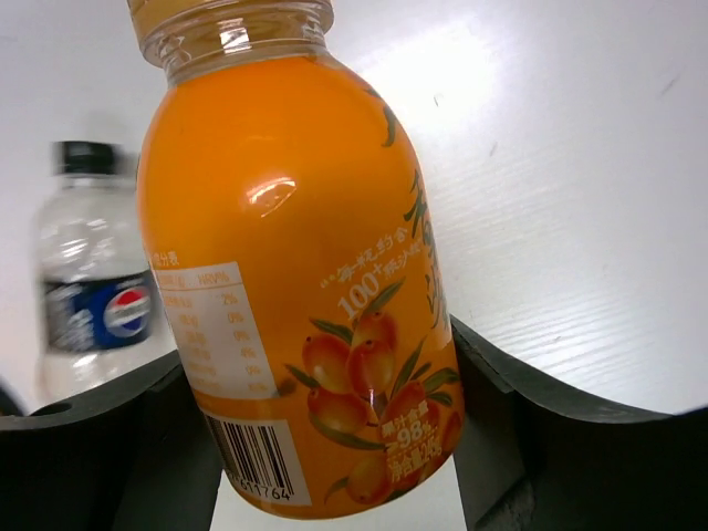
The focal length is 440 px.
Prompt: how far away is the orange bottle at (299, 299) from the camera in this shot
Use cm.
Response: Approx. 7.8 cm

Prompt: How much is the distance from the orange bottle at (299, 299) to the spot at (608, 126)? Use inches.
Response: Approx. 9.1 in

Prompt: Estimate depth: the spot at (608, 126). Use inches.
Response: Approx. 9.2 in

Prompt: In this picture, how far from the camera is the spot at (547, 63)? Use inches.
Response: Approx. 9.1 in

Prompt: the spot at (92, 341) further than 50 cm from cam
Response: No

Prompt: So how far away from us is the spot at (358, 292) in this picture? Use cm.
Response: Approx. 8.2 cm

